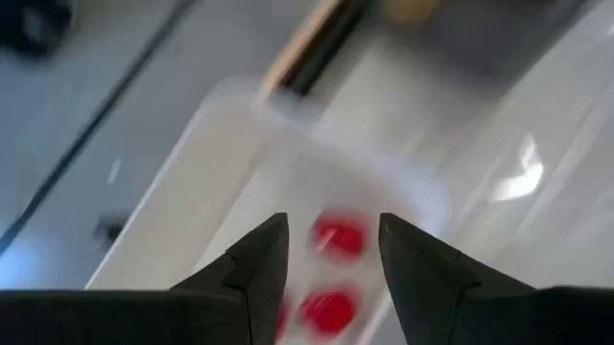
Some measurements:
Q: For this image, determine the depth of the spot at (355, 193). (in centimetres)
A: About 21.2 cm.
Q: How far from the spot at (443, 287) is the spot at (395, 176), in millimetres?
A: About 149 mm.
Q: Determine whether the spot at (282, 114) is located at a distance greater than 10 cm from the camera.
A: Yes.
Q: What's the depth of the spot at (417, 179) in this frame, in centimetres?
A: About 20.6 cm.
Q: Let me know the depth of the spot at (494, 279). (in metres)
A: About 0.063 m.
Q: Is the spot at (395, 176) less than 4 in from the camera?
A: No.
